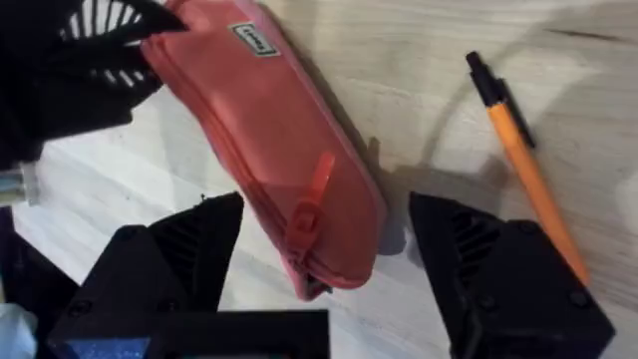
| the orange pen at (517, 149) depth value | 20.4 centimeters |
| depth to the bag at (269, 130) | 21.8 centimeters |
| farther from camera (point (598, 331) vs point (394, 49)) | Point (394, 49) |
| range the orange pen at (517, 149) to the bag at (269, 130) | 14.2 centimeters |
